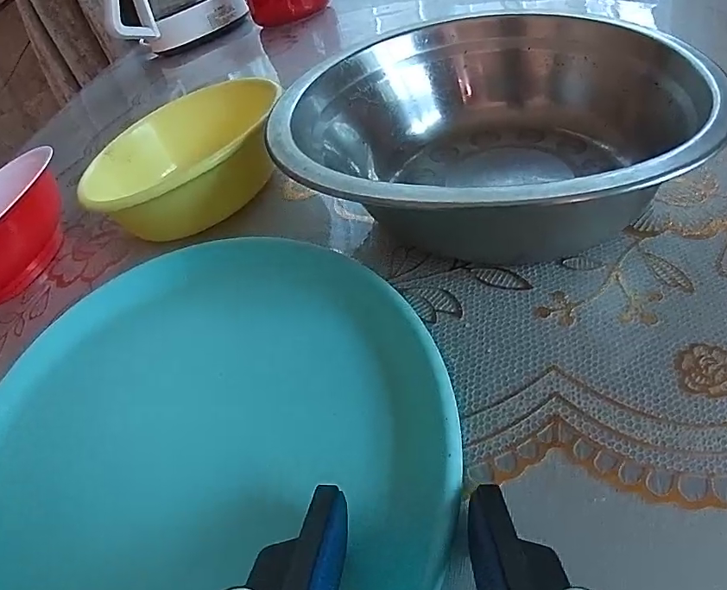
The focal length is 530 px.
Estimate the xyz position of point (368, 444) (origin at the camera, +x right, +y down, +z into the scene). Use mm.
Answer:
(1, 41, 143)

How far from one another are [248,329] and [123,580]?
0.321 ft

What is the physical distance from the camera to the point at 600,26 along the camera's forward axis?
197 millimetres

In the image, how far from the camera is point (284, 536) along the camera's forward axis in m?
0.13

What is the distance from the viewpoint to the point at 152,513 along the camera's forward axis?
5.80 inches

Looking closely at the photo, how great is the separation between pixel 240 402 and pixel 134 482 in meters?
0.05

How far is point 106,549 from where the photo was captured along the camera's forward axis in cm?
14.1

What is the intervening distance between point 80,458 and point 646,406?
0.19 metres

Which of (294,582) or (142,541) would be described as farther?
(142,541)

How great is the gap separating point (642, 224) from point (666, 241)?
12 millimetres

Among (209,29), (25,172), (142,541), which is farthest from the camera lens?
(209,29)

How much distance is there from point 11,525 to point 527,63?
28.9 centimetres

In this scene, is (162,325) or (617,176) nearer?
(617,176)

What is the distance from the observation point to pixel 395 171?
23.1 cm

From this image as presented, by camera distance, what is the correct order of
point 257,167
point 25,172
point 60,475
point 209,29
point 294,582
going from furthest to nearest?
1. point 209,29
2. point 25,172
3. point 257,167
4. point 60,475
5. point 294,582

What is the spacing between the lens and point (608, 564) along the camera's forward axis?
10.5 centimetres

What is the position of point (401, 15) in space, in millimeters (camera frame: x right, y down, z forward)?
(30, -264, 450)

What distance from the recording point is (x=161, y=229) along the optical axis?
0.792 feet

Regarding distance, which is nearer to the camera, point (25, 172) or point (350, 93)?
point (350, 93)

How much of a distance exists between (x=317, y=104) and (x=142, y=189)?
129mm

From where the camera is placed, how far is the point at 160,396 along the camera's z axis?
0.18 meters

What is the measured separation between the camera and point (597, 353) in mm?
148

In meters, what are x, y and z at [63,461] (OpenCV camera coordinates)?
(-0.116, 0.059, 0.172)
